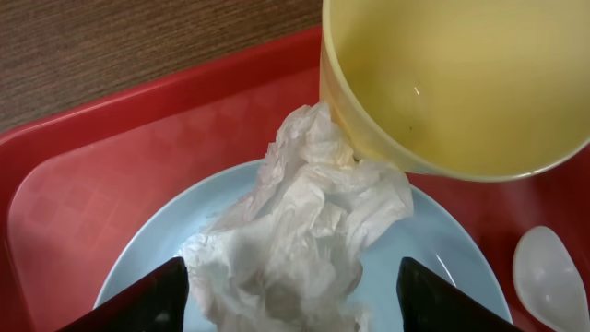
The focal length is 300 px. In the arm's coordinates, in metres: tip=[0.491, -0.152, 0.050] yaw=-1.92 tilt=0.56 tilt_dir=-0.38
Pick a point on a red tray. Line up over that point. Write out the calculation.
Red tray: pixel (99, 162)
Where the gripper would land: (292, 272)
Gap right in the picture: about -0.096 m
Gap up in the picture: about 0.039 m
Picture right, in the arm's axes = (cos(yaw), sin(yaw)) = (cos(-1.92), sin(-1.92)) = (-0.342, -0.940)
Picture up, in the arm's axes = (-sin(yaw), cos(yaw)) = (0.940, -0.342)
Move = gap right * picture right + gap up * picture up = -0.096 * (-0.342, -0.940) + 0.039 * (0.940, -0.342) = (0.069, 0.077) m
Target = tip + move = (0.491, -0.152) + (0.069, 0.077) = (0.560, -0.075) m
Distance to move = sqrt(0.069^2 + 0.077^2) = 0.103 m
Lined up before moving (within 0.02 m)? 0.103 >= 0.02, so no
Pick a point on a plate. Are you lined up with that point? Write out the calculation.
Plate: pixel (427, 236)
Where the gripper would land: (292, 272)
Gap right in the picture: about 0.063 m
Gap up in the picture: about 0.007 m
Picture right, in the arm's axes = (cos(yaw), sin(yaw)) = (cos(-1.92), sin(-1.92)) = (-0.342, -0.940)
Picture up, in the arm's axes = (-sin(yaw), cos(yaw)) = (0.940, -0.342)
Move = gap right * picture right + gap up * picture up = 0.063 * (-0.342, -0.940) + 0.007 * (0.940, -0.342) = (-0.015, -0.062) m
Target = tip + move = (0.491, -0.152) + (-0.015, -0.062) = (0.476, -0.214) m
Distance to move = sqrt((-0.015)^2 + (-0.062)^2) = 0.064 m
Lined up (within 0.02 m)? 0.064 >= 0.02, so no
